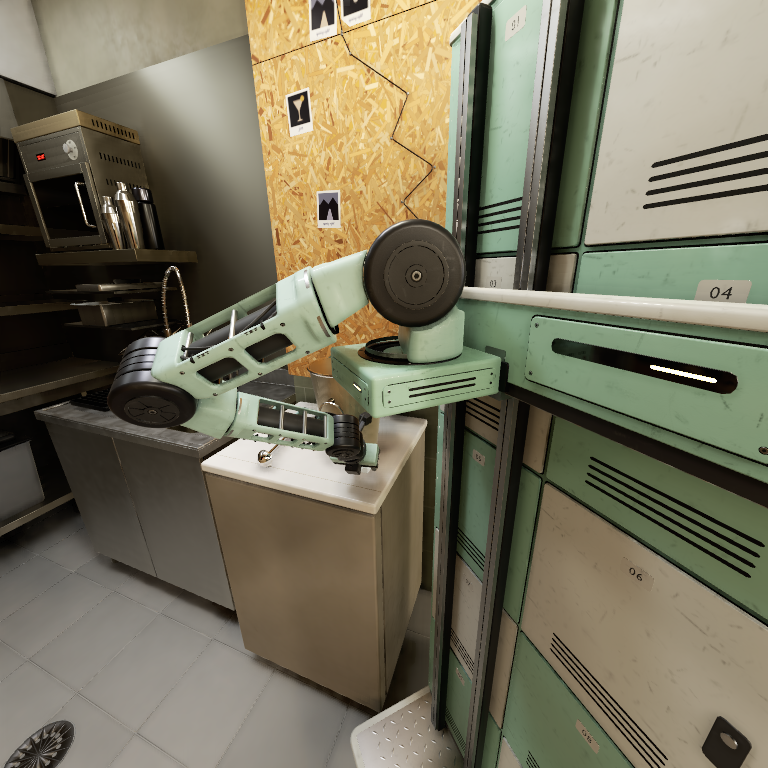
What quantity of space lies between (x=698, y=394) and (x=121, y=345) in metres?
2.567

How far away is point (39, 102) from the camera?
1.570 meters

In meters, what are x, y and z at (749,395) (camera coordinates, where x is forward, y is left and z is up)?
(0.216, -0.238, -0.007)

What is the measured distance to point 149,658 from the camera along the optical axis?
4.136ft

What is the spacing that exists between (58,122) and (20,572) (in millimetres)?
2068

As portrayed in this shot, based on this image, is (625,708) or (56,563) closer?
(625,708)

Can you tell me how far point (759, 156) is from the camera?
0.239 metres

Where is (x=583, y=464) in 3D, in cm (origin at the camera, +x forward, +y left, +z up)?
(40.6, -24.4, -9.9)

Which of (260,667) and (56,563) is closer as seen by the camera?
(260,667)

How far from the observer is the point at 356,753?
887 millimetres

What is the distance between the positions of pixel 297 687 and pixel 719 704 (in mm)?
1302

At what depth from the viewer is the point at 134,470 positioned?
125.8 centimetres

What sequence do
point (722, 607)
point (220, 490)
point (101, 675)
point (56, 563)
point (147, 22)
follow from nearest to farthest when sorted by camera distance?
1. point (722, 607)
2. point (220, 490)
3. point (101, 675)
4. point (147, 22)
5. point (56, 563)

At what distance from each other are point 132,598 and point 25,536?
96.1 cm

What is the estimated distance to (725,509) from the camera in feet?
0.942

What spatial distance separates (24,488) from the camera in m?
1.723

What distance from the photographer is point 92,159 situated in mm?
1361

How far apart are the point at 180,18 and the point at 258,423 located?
1.743 metres

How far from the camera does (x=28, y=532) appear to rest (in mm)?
1891

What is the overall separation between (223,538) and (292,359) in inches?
34.83

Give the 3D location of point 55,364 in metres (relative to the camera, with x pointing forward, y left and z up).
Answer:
(2.060, 2.041, 0.121)

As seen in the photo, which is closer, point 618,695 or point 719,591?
point 719,591

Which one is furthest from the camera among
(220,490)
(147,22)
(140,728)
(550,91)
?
(147,22)
